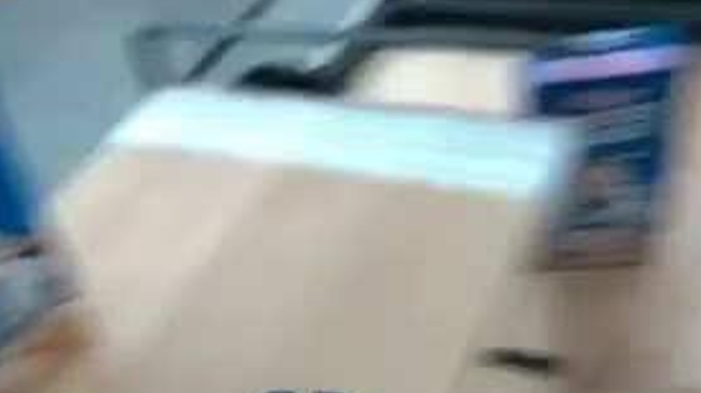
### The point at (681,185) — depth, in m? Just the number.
0.531

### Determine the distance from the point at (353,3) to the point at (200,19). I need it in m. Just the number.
0.498

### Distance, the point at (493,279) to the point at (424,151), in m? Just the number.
0.076

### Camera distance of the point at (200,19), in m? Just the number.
2.727

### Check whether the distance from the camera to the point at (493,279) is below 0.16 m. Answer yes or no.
no

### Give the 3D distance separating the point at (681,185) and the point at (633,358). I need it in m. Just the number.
0.146

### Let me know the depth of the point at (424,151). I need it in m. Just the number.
0.335

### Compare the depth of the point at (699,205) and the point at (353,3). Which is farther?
point at (353,3)

